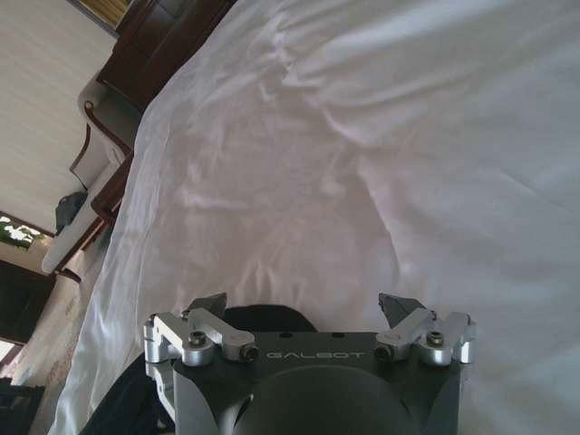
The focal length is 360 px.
Looking at this photo, what's the depth of the surface at (x=478, y=77)?
(a) 0.66 metres
(b) 0.31 metres
(c) 0.14 metres
(d) 0.07 metres
(b)
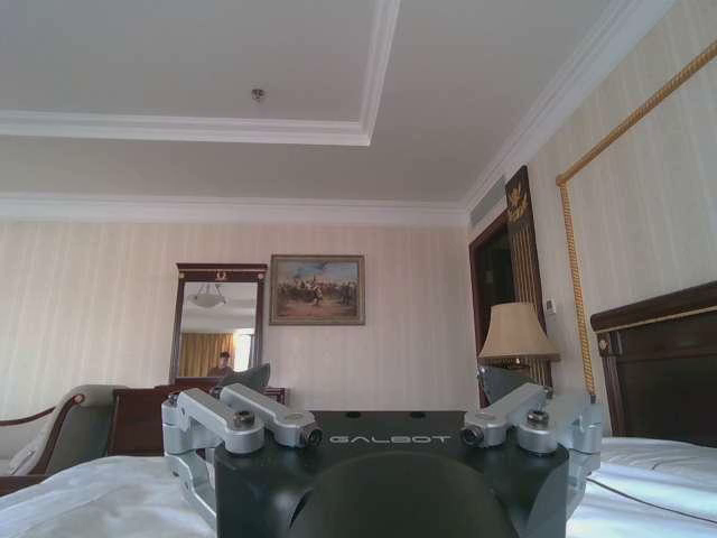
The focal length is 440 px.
Looking at this photo, what's the depth of the surface at (x=127, y=402)?
(a) 4.86 metres
(b) 1.79 metres
(c) 2.95 metres
(c)
